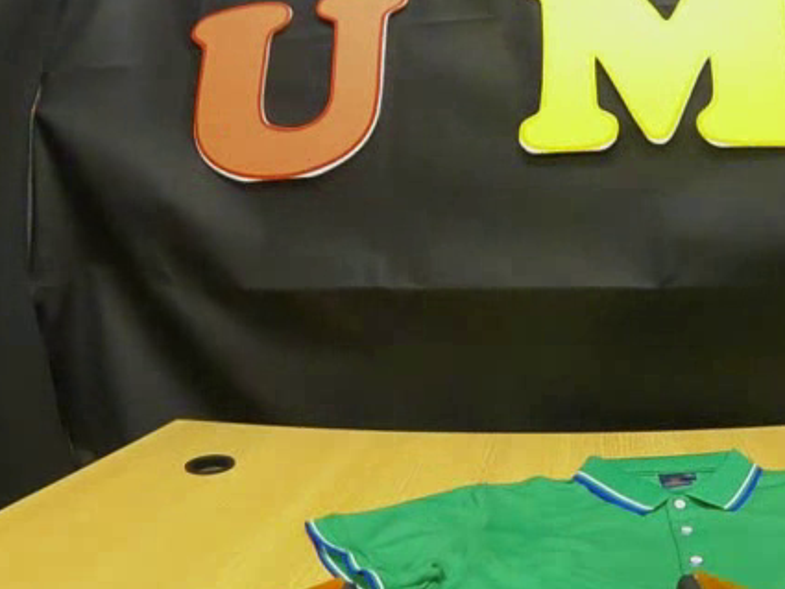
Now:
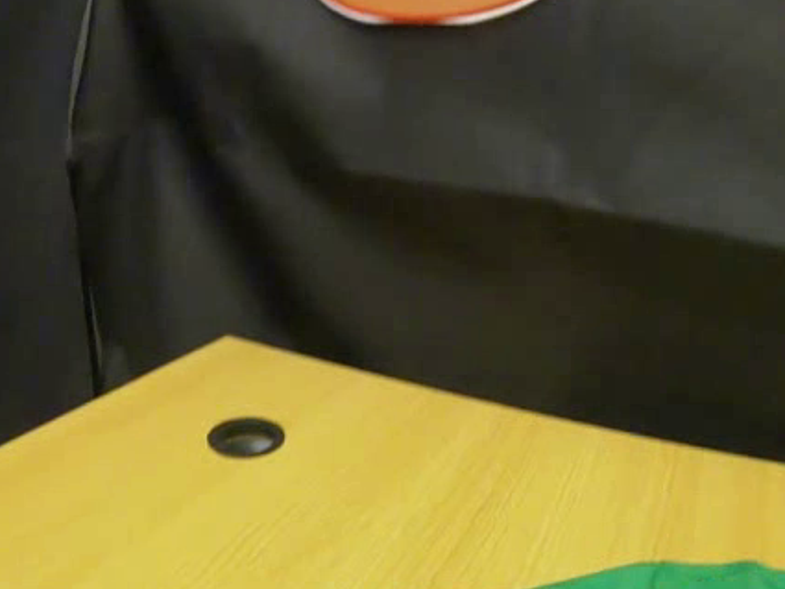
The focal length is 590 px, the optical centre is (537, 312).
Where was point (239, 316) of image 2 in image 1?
[182, 407]
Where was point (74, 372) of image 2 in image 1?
[59, 464]
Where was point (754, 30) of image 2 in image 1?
[494, 148]
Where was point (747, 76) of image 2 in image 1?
[492, 182]
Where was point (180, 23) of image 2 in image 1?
[109, 187]
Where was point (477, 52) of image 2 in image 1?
[321, 194]
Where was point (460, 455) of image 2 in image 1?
[352, 455]
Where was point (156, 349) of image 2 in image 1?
[121, 440]
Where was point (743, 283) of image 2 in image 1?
[513, 316]
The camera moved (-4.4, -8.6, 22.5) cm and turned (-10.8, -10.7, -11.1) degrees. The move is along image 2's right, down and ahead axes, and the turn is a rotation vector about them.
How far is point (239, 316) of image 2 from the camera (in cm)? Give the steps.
In image 1: (182, 407)
Lens distortion: too large to triangulate
Depth by eye ≈ 56.3 cm
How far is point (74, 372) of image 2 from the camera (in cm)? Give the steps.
In image 1: (59, 464)
Lens distortion: too large to triangulate
Depth by eye ≈ 53.3 cm
